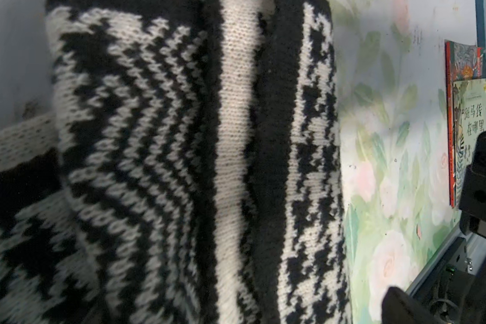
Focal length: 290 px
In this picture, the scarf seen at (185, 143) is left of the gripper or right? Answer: Left.
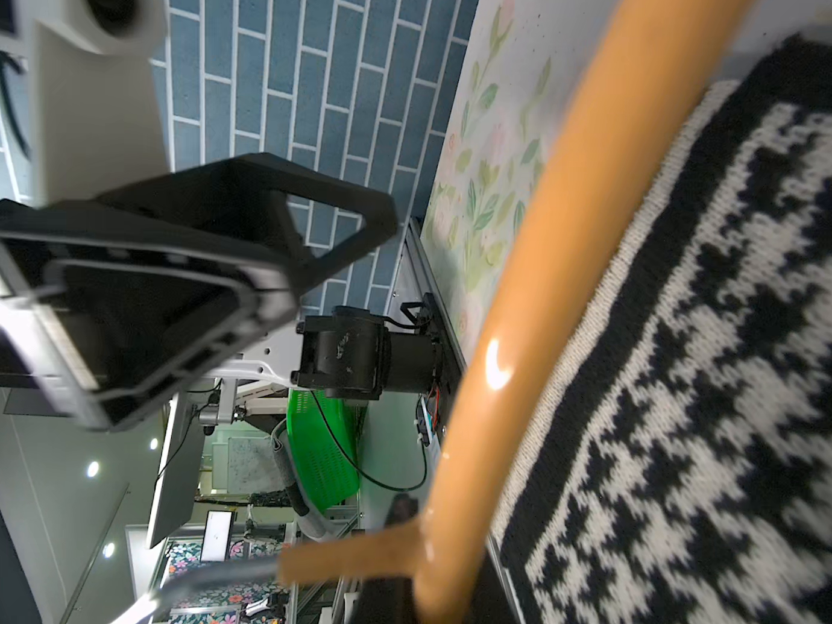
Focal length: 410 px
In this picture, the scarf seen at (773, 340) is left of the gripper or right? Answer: Right.
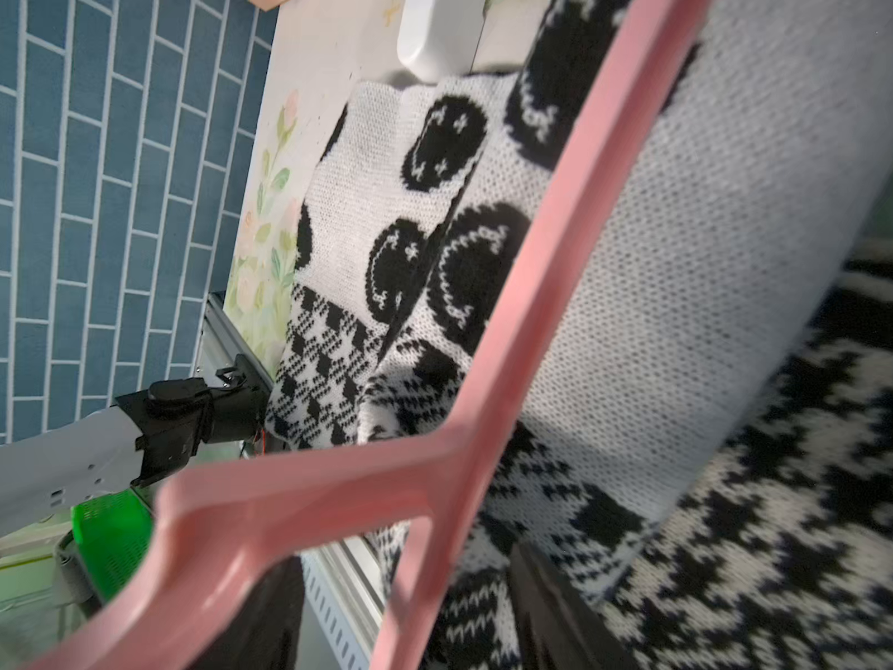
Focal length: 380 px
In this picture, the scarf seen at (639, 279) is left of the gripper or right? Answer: Right.
